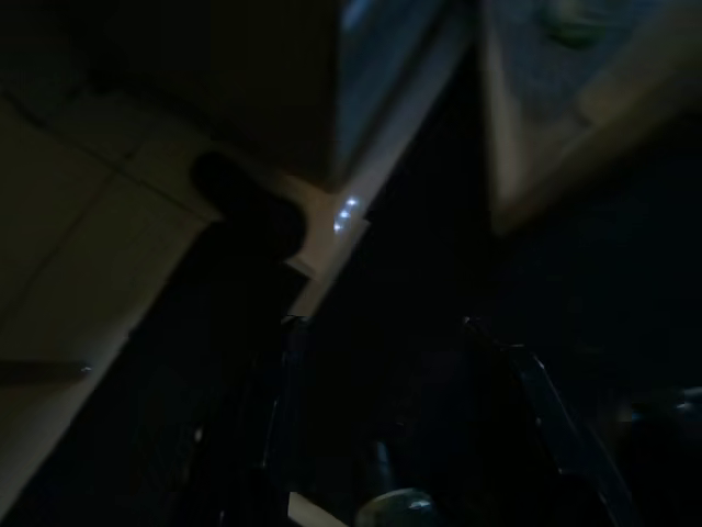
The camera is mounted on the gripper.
Give the depth of the point at 177,323 relative to the camera. A rough figure will do. -> 56 centimetres
Give the depth of the point at 386,81 relative to the camera. A rough figure will do. -> 57 centimetres
Give the depth of the point at 162,206 relative to the camera. A rough figure will do. -> 59 centimetres
Give the depth of the point at 325,77 relative to the camera. A rough figure will do. -> 37 centimetres
